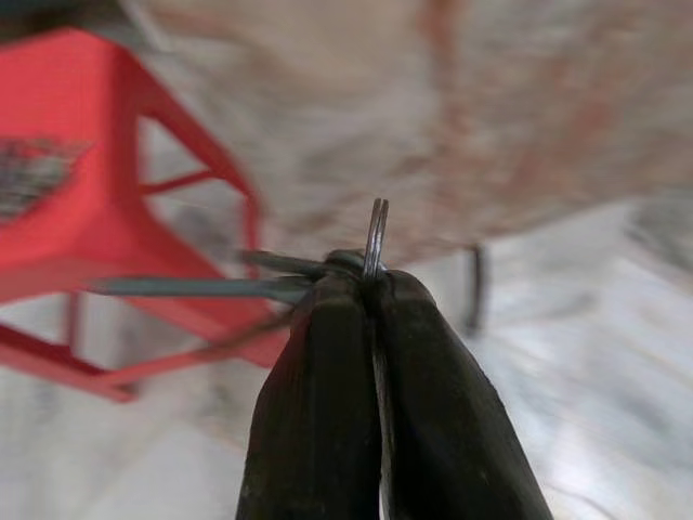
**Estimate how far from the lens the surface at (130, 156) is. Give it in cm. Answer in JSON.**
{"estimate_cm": 39.1}

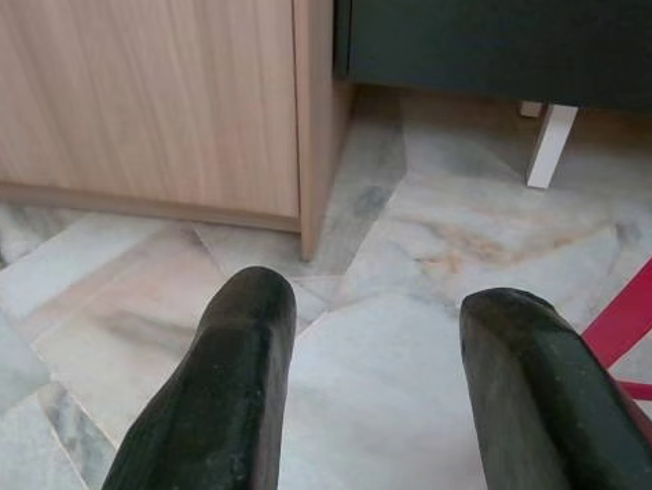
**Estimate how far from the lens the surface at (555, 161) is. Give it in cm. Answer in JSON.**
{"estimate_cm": 95.9}

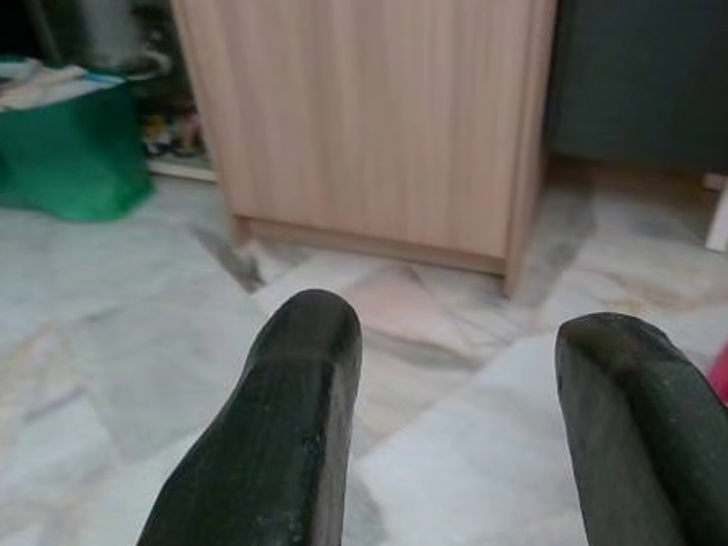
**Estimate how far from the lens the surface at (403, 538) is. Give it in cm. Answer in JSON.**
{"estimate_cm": 85.8}

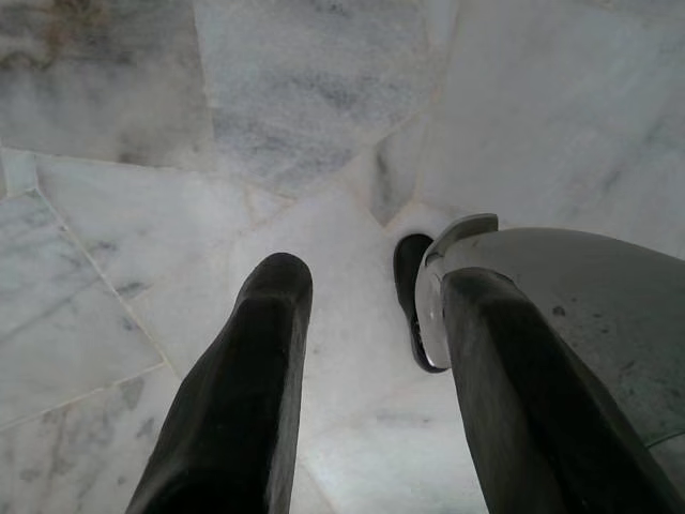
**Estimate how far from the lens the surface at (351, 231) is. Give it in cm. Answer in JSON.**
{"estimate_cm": 62.3}

